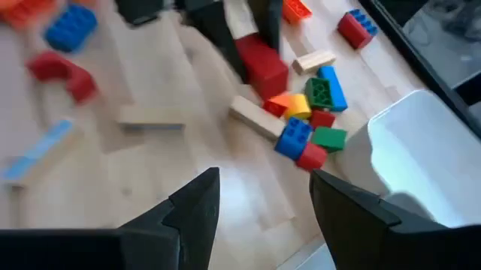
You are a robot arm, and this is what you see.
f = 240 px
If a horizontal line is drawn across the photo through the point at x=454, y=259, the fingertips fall above it.
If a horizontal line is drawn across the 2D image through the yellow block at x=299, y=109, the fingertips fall below it.
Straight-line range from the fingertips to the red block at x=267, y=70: 5 in.
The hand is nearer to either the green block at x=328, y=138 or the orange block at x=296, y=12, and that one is the green block.
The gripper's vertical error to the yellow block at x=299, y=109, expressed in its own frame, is 1 in down.
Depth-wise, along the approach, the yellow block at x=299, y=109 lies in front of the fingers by 9 in.
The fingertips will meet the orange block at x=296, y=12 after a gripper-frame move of 3 in right, 4 in up and 15 in forward.
